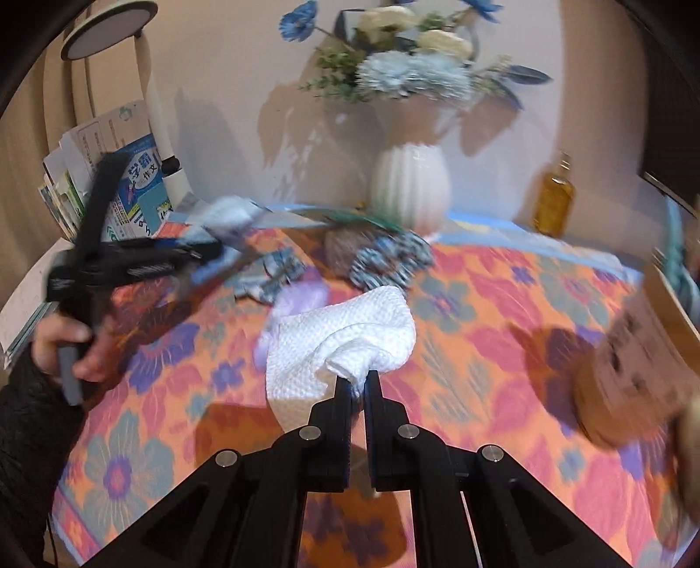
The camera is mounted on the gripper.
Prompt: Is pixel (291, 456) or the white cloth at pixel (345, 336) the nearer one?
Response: pixel (291, 456)

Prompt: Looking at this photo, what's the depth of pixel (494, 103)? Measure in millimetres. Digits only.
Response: 238

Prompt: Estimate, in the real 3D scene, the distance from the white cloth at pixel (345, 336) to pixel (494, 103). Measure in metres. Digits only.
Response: 0.355

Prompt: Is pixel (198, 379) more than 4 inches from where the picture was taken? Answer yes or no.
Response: Yes

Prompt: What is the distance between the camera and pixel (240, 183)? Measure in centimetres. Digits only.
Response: 42.0

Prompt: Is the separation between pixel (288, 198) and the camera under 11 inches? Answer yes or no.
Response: No

